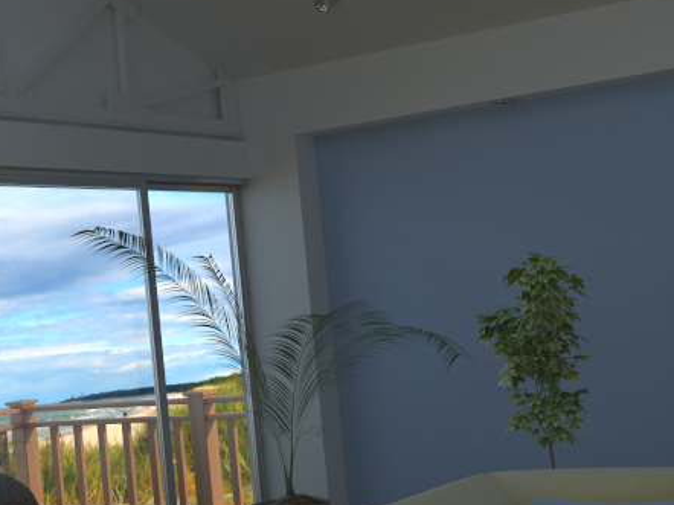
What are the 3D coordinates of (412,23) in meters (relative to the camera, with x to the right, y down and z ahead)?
(0.38, -1.14, 6.79)

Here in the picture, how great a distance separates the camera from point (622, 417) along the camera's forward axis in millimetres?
6660

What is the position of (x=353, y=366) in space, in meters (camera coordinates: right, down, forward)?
(0.09, 0.63, 7.45)

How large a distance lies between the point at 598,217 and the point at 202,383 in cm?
223

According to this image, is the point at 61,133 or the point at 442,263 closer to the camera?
the point at 61,133

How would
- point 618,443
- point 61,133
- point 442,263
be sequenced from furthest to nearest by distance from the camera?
point 442,263, point 618,443, point 61,133

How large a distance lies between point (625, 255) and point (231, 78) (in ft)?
7.86

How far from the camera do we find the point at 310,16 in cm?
682

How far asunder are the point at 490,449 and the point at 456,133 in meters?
1.66

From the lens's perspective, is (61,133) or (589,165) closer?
(61,133)

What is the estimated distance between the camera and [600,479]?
4343mm

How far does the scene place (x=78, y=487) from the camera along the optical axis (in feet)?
20.3

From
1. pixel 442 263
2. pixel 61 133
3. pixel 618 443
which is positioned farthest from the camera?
pixel 442 263

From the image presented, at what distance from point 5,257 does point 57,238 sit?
349 millimetres

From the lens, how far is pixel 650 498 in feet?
13.5

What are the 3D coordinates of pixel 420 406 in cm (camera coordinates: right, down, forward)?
(44, 83, 724)

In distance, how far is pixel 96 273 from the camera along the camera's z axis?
254 inches

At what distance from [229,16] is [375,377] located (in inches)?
82.0

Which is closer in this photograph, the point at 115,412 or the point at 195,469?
the point at 115,412

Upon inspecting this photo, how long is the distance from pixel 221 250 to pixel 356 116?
105 cm

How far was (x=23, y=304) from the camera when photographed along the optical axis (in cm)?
600

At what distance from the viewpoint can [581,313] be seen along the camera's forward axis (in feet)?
22.2

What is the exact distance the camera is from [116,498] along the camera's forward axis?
21.0 feet
